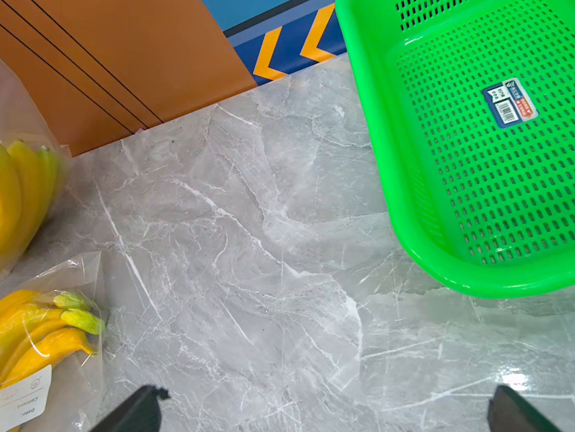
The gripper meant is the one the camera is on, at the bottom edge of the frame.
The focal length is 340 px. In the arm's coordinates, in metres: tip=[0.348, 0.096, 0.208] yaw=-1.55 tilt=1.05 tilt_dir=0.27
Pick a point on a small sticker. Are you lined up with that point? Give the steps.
Small sticker: pixel (510, 102)
Where the gripper would land if it went straight down: (426, 419)
Offset right in the picture ≈ 0.118 m
Offset up in the picture ≈ 0.258 m
Picture right, in the arm's axes = (cos(yaw), sin(yaw)) = (cos(-1.55), sin(-1.55)) = (0.021, -1.000)
Picture up, in the arm's axes = (-sin(yaw), cos(yaw)) = (1.000, 0.021)
Move = offset right * picture right + offset up * picture up = 0.118 * (0.021, -1.000) + 0.258 * (1.000, 0.021) = (0.260, -0.113) m
New position = tip + move = (0.348, 0.096) + (0.260, -0.113) = (0.608, -0.017) m
Distance to move = sqrt(0.260^2 + (-0.113)^2) = 0.283 m
Lined up (within 0.02 m)? 0.283 >= 0.02, so no
